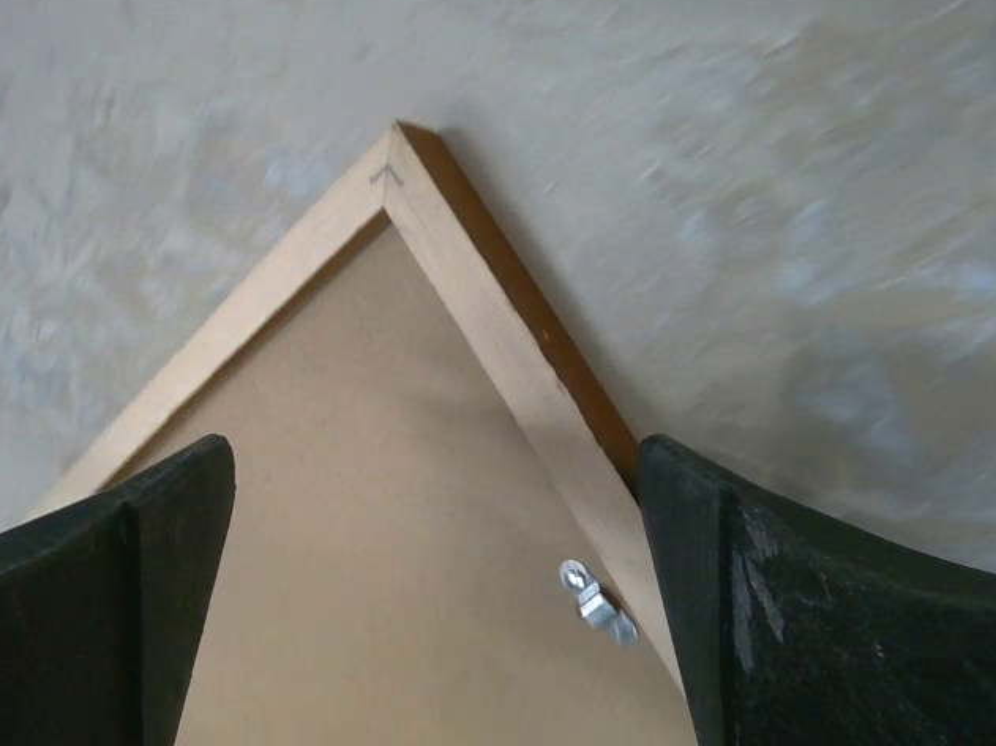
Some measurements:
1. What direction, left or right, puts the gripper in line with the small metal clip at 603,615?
right
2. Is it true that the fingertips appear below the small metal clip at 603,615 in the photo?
no
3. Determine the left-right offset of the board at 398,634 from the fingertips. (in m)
0.012 left
